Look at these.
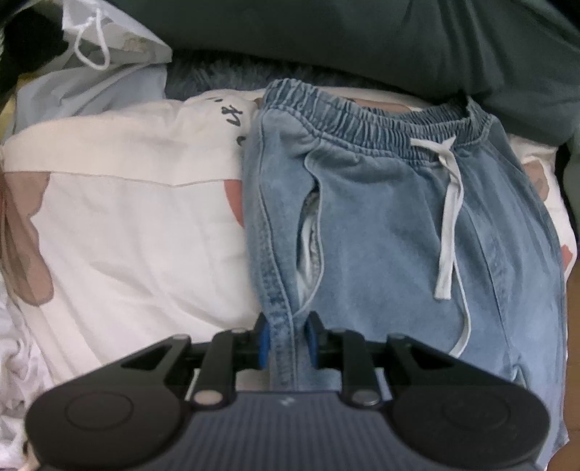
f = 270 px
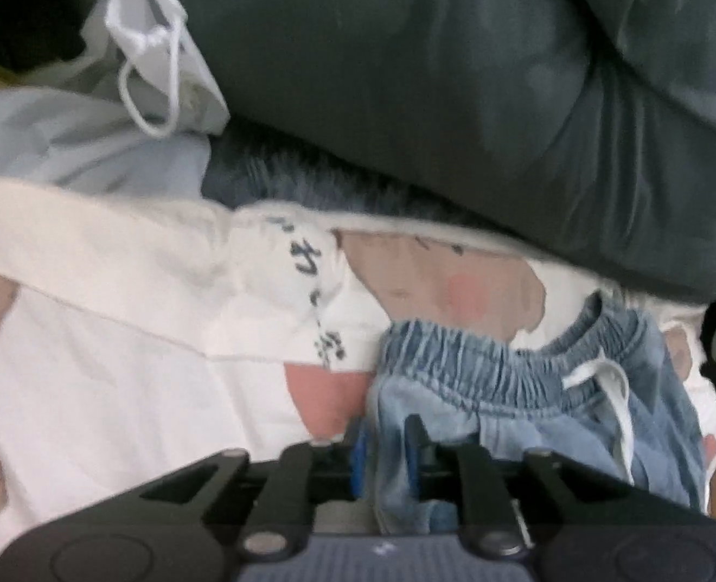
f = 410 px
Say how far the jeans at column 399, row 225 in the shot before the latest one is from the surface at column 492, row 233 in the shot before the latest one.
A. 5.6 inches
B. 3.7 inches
A
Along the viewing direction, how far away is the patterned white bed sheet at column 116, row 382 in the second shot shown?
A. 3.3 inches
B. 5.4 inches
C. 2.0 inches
B
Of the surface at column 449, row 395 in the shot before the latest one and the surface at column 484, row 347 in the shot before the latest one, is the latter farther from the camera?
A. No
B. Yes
B
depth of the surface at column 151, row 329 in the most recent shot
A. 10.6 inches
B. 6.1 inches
B
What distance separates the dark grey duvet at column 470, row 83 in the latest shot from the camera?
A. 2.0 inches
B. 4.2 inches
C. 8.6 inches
C
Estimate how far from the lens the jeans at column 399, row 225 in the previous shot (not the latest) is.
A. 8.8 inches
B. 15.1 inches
A
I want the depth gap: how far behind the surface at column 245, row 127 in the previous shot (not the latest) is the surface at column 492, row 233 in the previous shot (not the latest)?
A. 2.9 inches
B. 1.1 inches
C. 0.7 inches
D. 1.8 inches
D
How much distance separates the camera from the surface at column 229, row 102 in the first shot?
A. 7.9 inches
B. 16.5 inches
A
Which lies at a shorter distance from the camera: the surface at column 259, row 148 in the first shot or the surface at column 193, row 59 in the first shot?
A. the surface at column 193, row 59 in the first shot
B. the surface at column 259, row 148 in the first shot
B
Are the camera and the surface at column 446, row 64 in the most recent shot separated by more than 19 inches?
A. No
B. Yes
A
